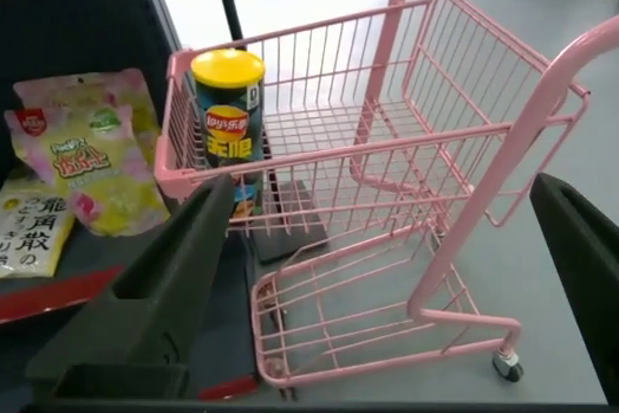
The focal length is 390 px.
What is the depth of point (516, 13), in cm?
263.2
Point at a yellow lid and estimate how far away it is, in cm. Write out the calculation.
Location: (227, 69)
Opposite edges: (191, 68), (264, 68)
Size in pixels = 264 − 191 = 73 px
Physical size ≈ 6.6 cm
Distance = focal length × physical size / size in pixels = 390 × 6.6 / 73 = 35.3 cm
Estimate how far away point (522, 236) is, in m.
1.26
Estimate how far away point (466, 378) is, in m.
0.99
